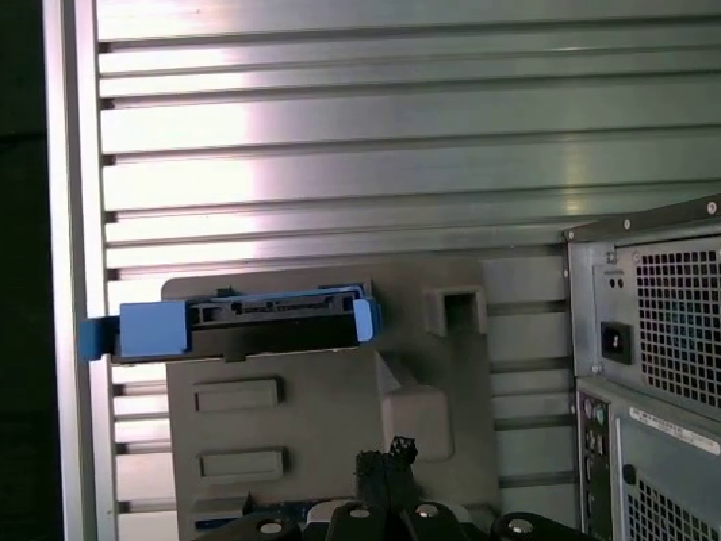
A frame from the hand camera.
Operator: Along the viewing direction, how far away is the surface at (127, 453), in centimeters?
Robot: 36.3 centimeters
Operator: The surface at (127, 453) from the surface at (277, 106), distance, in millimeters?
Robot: 262 millimeters
